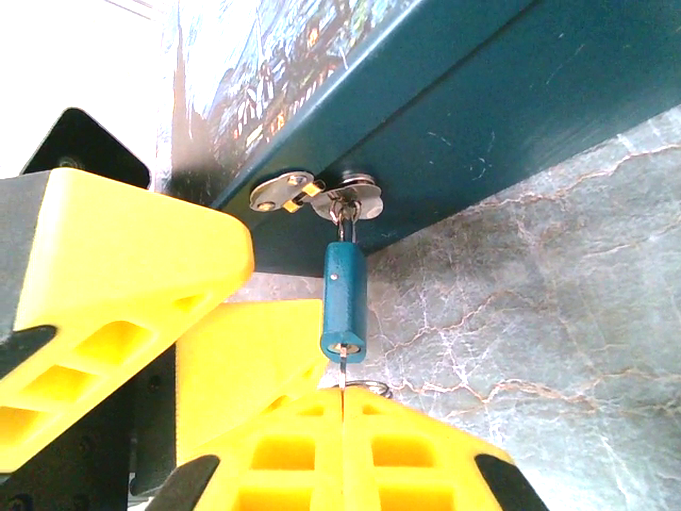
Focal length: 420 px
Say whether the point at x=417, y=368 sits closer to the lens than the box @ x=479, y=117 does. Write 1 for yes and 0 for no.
0
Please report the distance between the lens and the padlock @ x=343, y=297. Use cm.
9.6 centimetres
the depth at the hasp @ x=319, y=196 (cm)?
10.5 centimetres
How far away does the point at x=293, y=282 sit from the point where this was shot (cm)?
21.9 centimetres
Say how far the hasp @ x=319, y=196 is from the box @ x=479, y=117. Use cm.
4.2 centimetres
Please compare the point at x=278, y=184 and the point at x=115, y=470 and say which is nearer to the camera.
The point at x=278, y=184
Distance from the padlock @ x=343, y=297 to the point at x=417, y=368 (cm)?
6.5 centimetres
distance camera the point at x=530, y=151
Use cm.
10.6 centimetres
